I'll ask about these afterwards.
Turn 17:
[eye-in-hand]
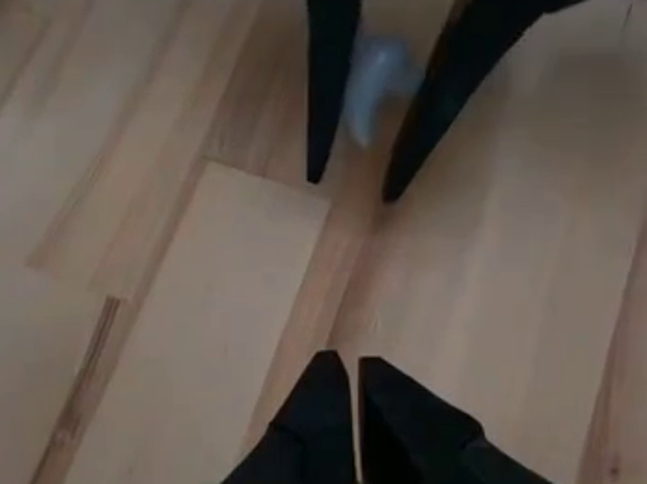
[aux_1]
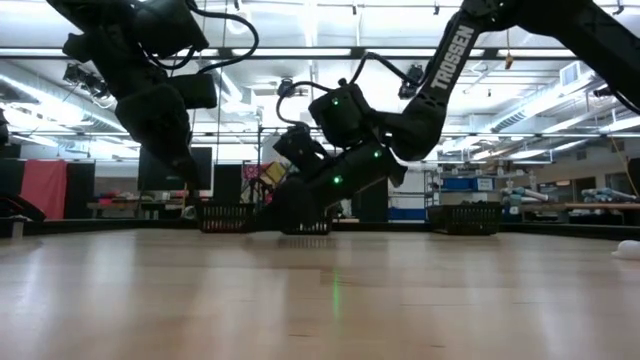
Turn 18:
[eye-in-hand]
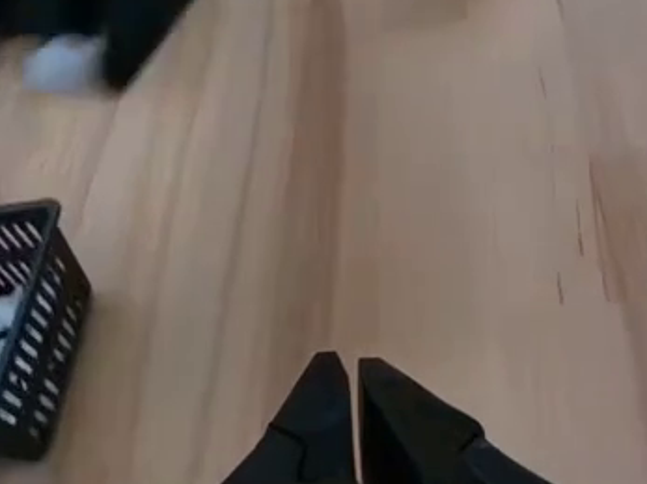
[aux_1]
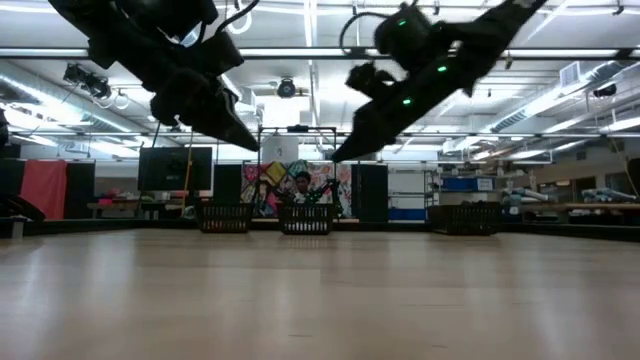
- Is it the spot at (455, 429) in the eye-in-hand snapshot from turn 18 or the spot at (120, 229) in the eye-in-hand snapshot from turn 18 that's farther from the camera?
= spot at (120, 229) in the eye-in-hand snapshot from turn 18
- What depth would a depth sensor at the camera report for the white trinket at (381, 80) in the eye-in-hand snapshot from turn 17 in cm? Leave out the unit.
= 18
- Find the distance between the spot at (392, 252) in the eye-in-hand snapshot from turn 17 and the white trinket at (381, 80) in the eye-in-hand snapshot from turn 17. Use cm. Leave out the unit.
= 5
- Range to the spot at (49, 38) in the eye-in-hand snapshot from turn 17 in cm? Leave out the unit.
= 20
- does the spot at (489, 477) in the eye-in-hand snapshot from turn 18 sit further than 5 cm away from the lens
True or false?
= True
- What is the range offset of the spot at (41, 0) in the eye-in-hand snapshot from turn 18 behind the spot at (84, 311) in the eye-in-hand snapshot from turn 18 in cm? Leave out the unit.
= 13
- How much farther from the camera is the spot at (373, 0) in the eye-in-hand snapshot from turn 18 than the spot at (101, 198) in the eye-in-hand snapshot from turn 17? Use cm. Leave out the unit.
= 18
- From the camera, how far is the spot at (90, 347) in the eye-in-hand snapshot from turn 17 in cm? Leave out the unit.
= 17
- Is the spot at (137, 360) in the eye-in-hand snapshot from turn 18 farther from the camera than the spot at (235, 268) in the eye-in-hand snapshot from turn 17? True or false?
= True
